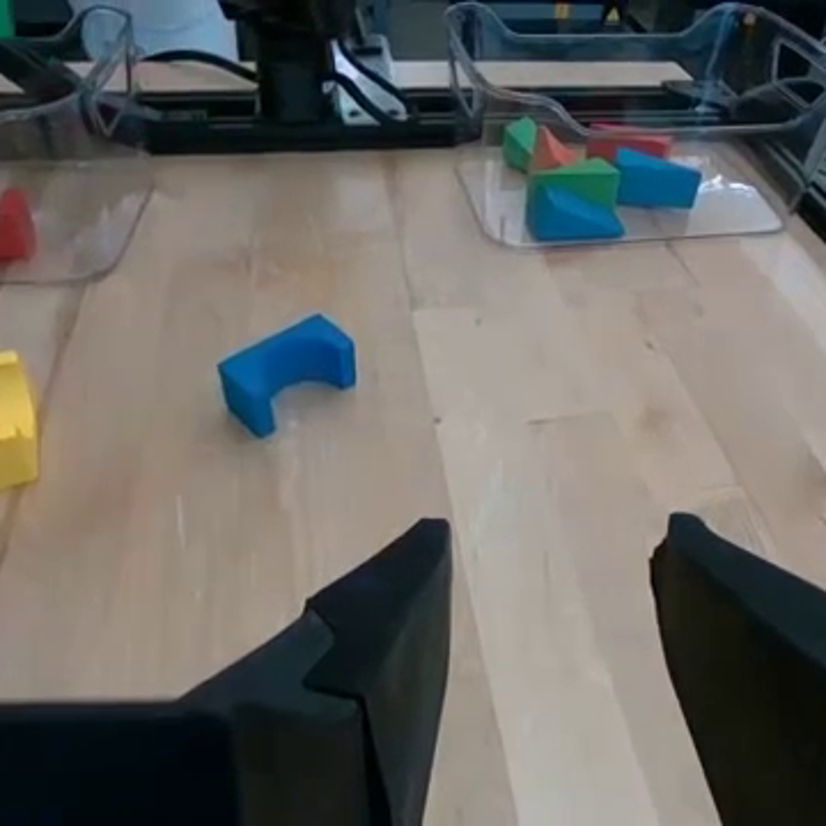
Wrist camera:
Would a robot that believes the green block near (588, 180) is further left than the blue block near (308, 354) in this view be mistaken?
yes
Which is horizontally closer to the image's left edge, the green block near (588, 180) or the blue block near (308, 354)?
the blue block
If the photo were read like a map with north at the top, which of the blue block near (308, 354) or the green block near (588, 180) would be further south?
the blue block
